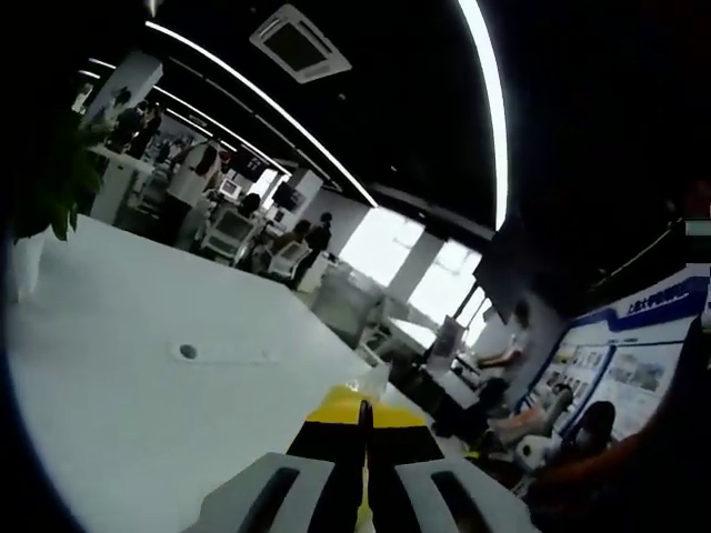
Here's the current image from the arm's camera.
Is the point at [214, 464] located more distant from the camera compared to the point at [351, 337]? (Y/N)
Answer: N
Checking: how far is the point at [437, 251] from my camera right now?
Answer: 4.96 m
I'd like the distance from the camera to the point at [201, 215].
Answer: 2.19 m
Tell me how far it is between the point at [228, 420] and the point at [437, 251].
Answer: 5.10 m
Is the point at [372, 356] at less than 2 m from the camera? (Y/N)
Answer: Y
